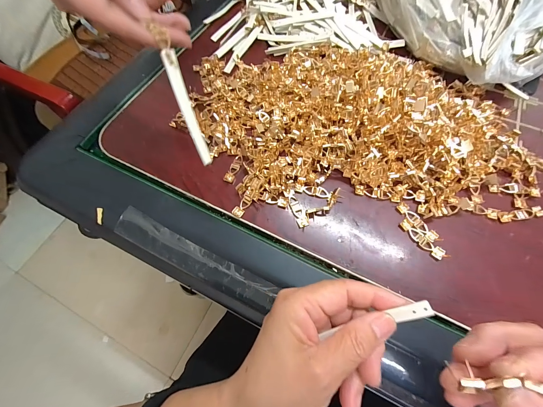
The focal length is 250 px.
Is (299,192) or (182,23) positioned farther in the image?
(299,192)

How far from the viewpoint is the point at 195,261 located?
265 mm

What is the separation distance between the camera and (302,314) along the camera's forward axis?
0.528 ft

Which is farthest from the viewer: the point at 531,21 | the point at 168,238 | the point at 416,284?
the point at 531,21

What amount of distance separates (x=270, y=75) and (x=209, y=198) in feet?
0.64

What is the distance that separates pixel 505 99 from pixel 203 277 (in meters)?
0.47

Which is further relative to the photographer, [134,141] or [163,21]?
[134,141]

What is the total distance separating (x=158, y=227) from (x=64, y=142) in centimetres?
18.7

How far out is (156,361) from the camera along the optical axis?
0.90m

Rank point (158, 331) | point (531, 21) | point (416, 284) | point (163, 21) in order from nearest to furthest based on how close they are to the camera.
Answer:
point (163, 21)
point (416, 284)
point (531, 21)
point (158, 331)

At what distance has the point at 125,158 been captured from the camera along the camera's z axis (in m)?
0.32

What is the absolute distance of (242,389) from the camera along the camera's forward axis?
154 millimetres

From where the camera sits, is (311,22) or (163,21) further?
(311,22)

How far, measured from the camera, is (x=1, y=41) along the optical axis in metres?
0.68

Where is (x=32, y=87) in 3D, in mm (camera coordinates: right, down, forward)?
(-559, -272, 577)

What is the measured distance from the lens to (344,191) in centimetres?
29.3

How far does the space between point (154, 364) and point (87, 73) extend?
997 millimetres

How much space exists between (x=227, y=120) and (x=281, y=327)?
265mm

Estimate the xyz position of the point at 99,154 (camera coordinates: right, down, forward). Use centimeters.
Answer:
(-23.0, -6.6, 32.9)

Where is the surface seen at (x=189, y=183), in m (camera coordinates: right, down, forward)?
(-0.101, -0.024, 0.304)

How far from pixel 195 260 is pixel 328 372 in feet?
0.57

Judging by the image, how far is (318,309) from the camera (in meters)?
0.17

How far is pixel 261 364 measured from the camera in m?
0.15
